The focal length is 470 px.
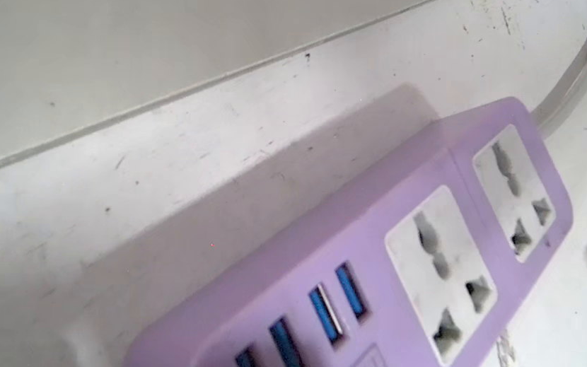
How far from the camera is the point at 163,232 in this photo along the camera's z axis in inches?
4.62

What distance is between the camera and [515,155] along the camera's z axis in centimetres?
17.2

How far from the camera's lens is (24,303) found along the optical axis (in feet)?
0.309

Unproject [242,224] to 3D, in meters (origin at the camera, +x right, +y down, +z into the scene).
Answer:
(-0.015, 0.010, 0.134)

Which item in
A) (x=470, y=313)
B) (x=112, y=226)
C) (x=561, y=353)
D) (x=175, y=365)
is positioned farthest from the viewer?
(x=561, y=353)

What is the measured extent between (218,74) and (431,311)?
3.04 inches

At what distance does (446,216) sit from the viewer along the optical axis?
0.141 m

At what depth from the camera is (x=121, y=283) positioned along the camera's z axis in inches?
4.26

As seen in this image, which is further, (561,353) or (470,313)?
(561,353)

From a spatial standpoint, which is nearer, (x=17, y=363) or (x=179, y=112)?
(x=17, y=363)

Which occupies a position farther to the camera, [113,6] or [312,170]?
[312,170]

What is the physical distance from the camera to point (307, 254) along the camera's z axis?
10.8 cm

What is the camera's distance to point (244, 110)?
0.141 meters

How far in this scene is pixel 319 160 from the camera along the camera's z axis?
0.157 metres

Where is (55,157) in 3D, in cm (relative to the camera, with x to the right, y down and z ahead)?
(-5.6, -0.6, 10.3)

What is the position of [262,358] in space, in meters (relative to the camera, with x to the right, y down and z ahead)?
(-0.007, 0.031, 0.094)

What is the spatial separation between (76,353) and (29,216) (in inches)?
1.17

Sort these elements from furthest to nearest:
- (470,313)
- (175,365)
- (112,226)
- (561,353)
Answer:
(561,353)
(470,313)
(112,226)
(175,365)

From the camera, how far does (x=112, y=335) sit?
0.346ft

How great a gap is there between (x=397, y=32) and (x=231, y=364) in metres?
0.151

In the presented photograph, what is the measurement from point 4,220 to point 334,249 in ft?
0.237
